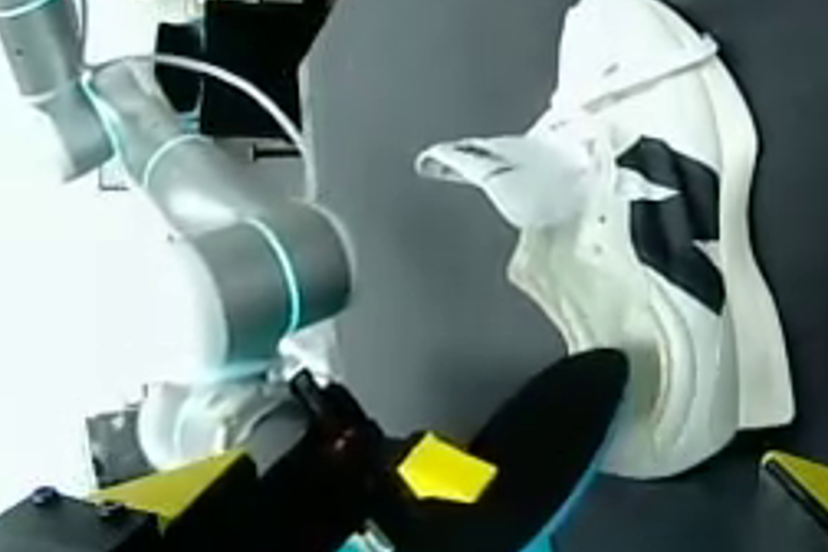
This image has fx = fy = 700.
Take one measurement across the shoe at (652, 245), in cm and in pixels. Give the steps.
Physical span ≈ 21.8 cm
Opposite edges: (555, 90), (765, 424)
Apparent span = √((765 - 555)² + (424 - 90)²) = 395 px
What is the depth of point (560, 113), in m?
0.376
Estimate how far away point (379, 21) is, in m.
0.873
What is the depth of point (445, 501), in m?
0.299
